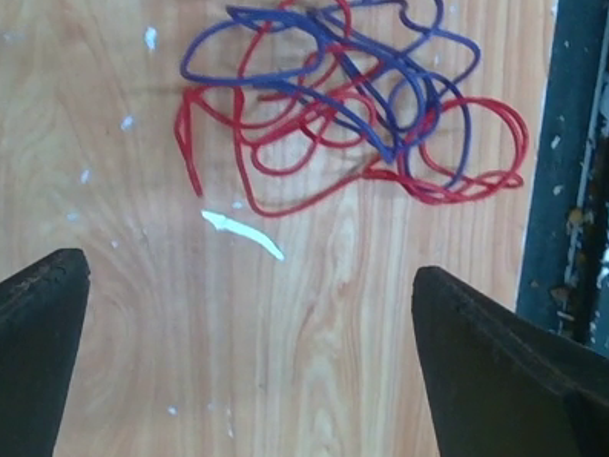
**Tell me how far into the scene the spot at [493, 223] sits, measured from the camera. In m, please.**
0.25 m from the camera.

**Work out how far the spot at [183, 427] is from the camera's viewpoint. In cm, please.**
Around 25 cm.

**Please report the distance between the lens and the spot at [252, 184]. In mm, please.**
Roughly 218 mm from the viewpoint.

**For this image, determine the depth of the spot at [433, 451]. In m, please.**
Looks like 0.29 m.

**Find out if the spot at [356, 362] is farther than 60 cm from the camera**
no

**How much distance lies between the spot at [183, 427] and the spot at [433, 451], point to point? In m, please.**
approx 0.11 m

